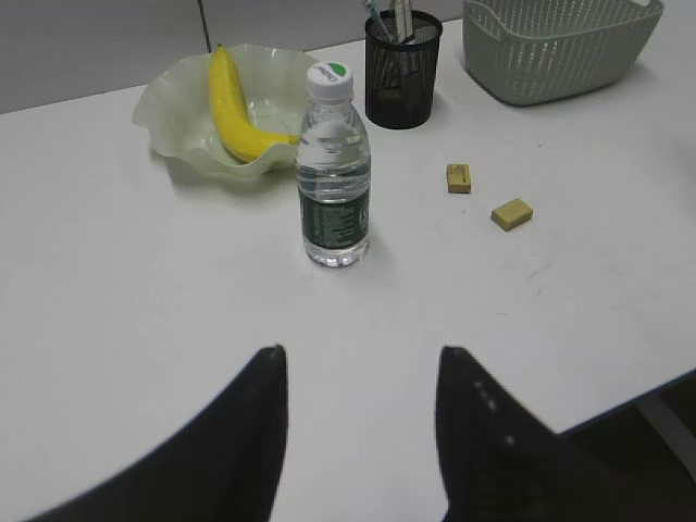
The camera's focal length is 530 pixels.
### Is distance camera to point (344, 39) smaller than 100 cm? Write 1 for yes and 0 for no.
1

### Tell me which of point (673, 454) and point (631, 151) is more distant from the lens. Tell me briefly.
Point (673, 454) sits farther back.

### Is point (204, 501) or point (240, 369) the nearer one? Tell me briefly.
Point (204, 501), it seems.

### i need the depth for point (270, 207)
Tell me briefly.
I'd estimate 51.2 cm.

